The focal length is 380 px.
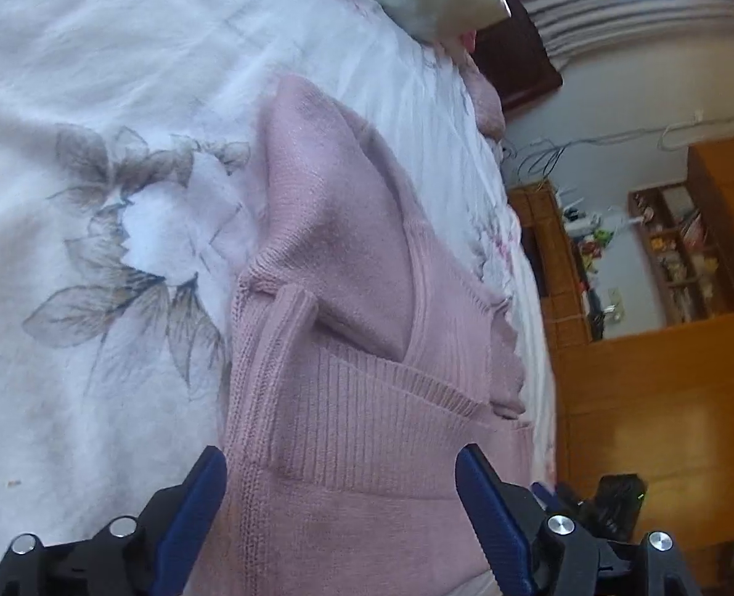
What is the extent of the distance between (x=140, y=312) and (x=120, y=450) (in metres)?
0.055

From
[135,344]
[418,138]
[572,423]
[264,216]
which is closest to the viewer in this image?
[135,344]

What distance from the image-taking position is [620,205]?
7.972 ft

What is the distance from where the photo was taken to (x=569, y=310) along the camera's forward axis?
6.361 feet

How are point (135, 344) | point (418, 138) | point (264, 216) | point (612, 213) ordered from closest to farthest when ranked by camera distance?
point (135, 344) → point (264, 216) → point (418, 138) → point (612, 213)

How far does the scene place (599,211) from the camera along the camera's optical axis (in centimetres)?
248.1

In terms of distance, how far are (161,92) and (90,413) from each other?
6.26 inches

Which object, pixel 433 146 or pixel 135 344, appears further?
pixel 433 146

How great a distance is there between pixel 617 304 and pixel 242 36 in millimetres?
2801

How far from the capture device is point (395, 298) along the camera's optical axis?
28.0 cm

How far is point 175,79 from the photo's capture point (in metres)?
0.163

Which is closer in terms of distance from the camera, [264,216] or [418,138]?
[264,216]

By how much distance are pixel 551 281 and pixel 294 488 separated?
7.331ft

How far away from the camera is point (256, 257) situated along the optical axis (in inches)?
7.53

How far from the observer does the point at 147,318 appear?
13.3 cm

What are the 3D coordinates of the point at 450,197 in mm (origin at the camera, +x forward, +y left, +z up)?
(522, -120, 146)

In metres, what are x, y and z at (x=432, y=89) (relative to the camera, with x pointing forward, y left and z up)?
(0.689, -0.139, 0.435)

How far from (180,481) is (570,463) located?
1.962m

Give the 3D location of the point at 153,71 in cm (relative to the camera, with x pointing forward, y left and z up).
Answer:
(15.0, 10.7, 12.5)

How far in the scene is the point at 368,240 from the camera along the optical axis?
0.836ft

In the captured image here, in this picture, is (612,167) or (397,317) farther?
(612,167)

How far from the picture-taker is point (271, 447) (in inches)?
6.28

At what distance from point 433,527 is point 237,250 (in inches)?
10.10
